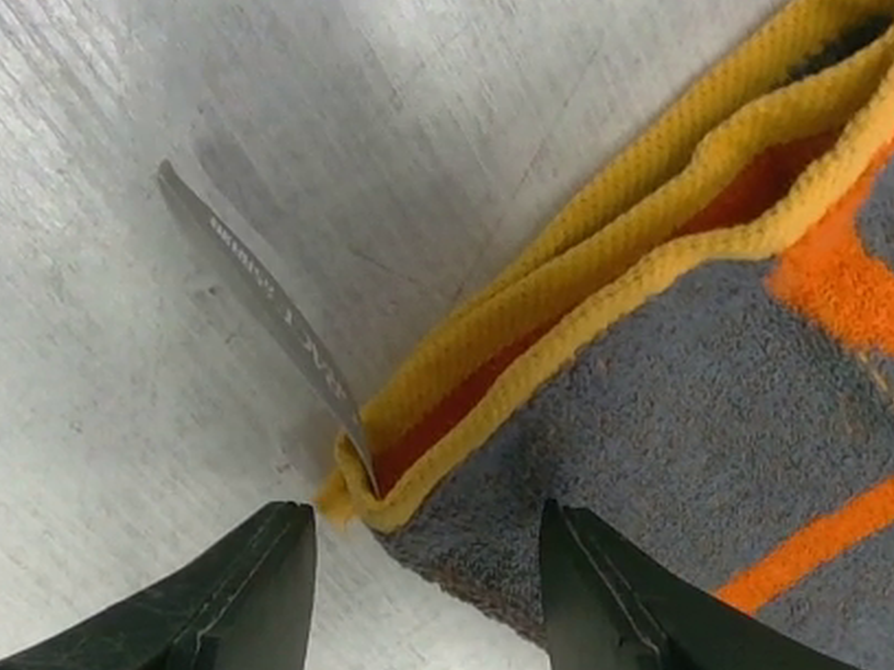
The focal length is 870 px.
Question: If the gripper were to line up with the towel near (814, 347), would it shift left or right?
Answer: Right, no doubt.

Question: Measured only along the gripper's pointing direction, how far away from the fingertips is the towel?
Answer: Approximately 0.6in.

